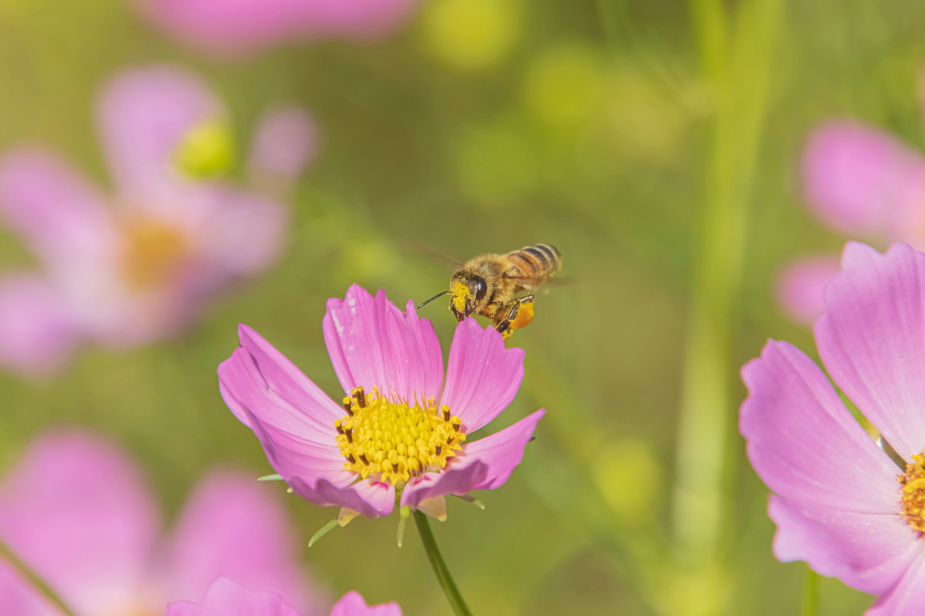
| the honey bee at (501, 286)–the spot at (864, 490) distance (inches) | 1.7 |
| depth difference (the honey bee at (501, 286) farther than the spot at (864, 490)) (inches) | 1.2 |
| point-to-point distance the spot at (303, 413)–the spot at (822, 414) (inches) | 1.6 |
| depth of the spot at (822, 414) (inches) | 4.1 |
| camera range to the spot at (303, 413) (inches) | 4.6 |
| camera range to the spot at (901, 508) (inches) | 4.3 |
